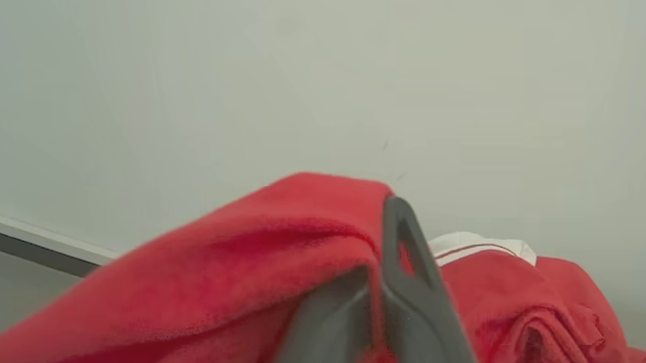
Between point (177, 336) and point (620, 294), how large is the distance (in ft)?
2.376

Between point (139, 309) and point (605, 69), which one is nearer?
point (139, 309)

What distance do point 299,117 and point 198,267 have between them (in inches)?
22.31

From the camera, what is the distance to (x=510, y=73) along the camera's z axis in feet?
1.850

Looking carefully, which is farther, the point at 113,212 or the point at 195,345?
the point at 113,212

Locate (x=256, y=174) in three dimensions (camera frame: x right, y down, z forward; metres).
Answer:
(-0.092, -0.009, 0.700)

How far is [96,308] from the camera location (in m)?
0.097

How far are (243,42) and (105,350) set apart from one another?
57.8 cm

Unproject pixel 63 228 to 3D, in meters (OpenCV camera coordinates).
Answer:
(-0.407, 0.075, 0.819)

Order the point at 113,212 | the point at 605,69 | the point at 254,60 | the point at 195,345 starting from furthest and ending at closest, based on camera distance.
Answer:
the point at 113,212, the point at 254,60, the point at 605,69, the point at 195,345

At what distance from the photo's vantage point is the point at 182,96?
2.237ft

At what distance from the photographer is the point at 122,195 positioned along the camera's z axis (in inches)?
30.25

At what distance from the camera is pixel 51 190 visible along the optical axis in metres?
0.795

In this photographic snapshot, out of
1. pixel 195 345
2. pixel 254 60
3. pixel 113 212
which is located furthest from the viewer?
pixel 113 212

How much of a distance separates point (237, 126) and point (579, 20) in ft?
1.477

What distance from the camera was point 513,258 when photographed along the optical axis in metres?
0.326

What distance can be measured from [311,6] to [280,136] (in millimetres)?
173

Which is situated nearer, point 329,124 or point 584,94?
point 584,94

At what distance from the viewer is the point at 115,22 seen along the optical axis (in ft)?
2.174

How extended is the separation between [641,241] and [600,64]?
10.05 inches

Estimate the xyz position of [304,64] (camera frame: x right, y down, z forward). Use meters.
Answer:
(-0.023, -0.147, 0.624)

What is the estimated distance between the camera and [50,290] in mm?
799

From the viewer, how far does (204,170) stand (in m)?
0.719
